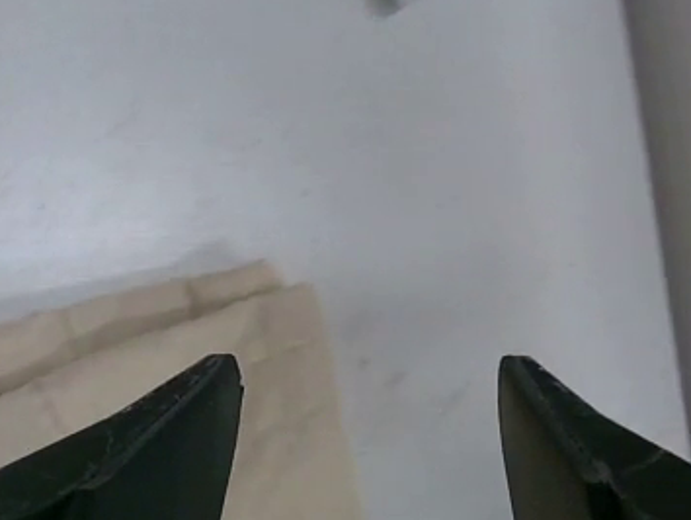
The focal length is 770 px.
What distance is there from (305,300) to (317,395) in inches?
2.45

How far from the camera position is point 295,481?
47.5 centimetres

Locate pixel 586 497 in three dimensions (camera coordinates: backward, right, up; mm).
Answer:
(-81, 26, -26)

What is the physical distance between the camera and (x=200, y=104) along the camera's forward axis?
0.479 m

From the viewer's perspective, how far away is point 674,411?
2.364 ft

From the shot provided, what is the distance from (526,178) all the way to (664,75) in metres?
0.234

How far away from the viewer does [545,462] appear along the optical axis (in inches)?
4.10

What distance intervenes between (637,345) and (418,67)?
0.336 m

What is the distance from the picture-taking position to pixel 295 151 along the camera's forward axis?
514mm

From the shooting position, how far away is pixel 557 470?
96mm

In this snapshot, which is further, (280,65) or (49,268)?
(280,65)

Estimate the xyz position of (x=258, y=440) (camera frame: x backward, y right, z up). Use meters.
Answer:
(-0.465, -0.052, -0.110)

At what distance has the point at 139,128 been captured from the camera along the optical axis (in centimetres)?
45.4

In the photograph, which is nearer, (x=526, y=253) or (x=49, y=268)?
(x=49, y=268)

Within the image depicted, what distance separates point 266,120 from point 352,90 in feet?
0.251

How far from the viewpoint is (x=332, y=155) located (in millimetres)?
530

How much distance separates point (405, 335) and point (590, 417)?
43.9 centimetres

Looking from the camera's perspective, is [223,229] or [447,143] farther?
[447,143]

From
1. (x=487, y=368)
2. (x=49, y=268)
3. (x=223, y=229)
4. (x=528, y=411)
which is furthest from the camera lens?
(x=487, y=368)

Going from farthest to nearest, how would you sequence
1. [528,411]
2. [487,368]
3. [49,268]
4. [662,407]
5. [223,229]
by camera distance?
[662,407]
[487,368]
[223,229]
[49,268]
[528,411]

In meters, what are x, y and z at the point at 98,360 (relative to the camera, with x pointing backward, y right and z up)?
(-0.420, -0.132, -0.054)

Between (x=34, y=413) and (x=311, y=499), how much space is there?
0.573 feet

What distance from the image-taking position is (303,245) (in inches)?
19.91
